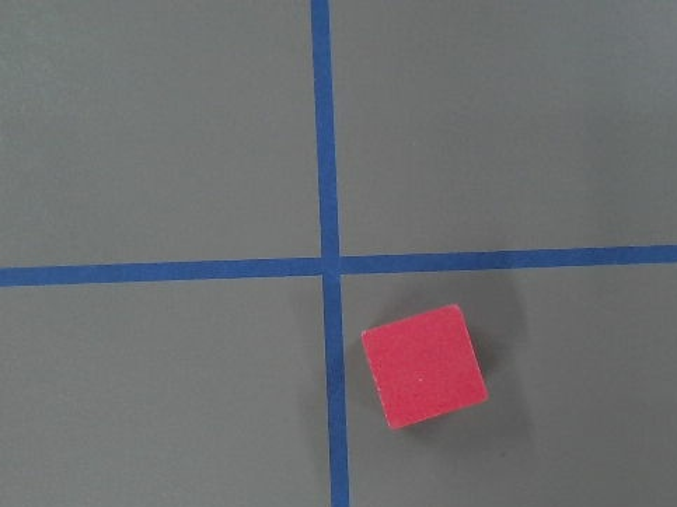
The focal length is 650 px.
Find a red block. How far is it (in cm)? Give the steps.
Location: (426, 374)
Edges: (374, 381), (473, 350)
Apparent span = sqrt((473 - 374)^2 + (381 - 350)^2) = 104 px
True span ≈ 4.9 cm
Distance from the camera = focal length * true span / apparent span = 650 * 4.9 / 104 = 30.6 cm
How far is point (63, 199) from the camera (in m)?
0.347
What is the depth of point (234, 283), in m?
0.352
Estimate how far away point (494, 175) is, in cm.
35.8
